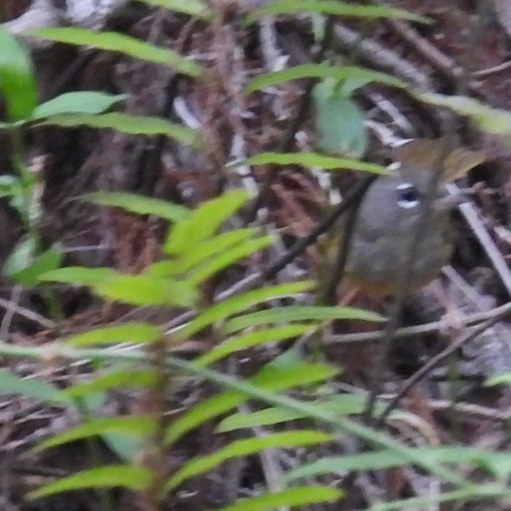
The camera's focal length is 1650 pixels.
the spot at pixel (104,65) to the small bird @ (402,218) straight line: 15.6 cm
viewer distance to the small bird @ (402,218): 77.4 cm
depth order the spot at pixel (70,294) vs the spot at pixel (386,96) - farther: the spot at pixel (386,96)
the spot at pixel (492,233) depth value: 75.3 cm
true distance the spot at pixel (492,233) to the spot at pixel (386,96): 8.6 cm
